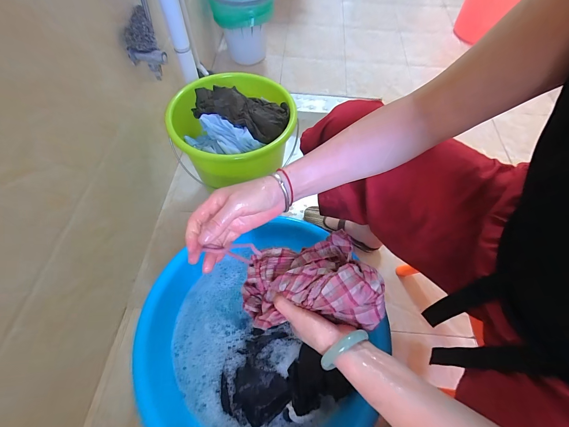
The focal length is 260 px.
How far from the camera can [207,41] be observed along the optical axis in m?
1.150

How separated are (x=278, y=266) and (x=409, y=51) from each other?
1435mm

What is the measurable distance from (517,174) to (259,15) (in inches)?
41.09

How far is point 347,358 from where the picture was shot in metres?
0.294

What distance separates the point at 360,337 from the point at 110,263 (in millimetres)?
584

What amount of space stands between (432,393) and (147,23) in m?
0.860

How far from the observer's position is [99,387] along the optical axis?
24.24 inches

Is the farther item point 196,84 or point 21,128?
point 196,84

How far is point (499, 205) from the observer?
1.253 ft

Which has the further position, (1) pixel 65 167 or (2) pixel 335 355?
(1) pixel 65 167

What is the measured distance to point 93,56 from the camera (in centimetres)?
53.6

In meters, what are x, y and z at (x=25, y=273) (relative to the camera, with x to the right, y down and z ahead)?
(-0.409, 0.095, 0.416)

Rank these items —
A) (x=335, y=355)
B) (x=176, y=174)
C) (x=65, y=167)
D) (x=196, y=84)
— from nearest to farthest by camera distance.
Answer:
(x=335, y=355) < (x=65, y=167) < (x=196, y=84) < (x=176, y=174)

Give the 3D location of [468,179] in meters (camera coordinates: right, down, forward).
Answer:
(0.271, -0.049, 0.388)

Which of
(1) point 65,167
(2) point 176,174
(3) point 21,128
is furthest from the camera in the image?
(2) point 176,174

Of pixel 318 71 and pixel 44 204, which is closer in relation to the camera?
pixel 44 204

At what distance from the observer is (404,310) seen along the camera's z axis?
27.99 inches

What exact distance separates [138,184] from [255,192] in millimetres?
552

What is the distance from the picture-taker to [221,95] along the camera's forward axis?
25.56 inches

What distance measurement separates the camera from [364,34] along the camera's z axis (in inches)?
54.38

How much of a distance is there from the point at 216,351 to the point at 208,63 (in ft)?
4.104

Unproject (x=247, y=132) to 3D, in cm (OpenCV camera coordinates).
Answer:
(-9.1, -19.9, 64.9)

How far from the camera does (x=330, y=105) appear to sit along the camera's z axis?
1122 mm
